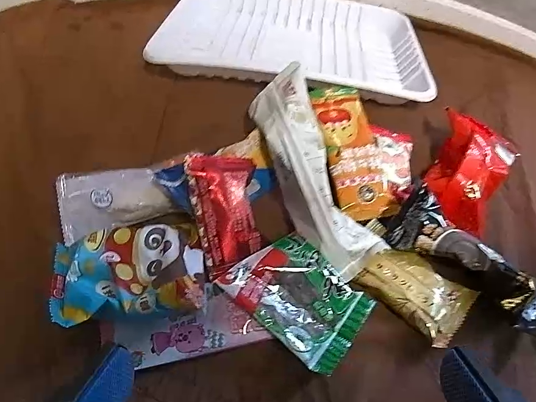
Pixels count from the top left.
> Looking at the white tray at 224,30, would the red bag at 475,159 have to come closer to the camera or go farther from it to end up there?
farther
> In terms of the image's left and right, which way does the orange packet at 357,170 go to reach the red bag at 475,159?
right
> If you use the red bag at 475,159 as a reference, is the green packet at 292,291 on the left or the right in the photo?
left
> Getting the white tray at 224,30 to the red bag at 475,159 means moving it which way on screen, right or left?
right
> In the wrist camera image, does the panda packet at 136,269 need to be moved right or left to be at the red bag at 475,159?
right
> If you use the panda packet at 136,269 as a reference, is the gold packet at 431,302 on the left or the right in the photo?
right
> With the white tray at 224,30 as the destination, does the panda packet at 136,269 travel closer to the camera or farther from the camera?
farther
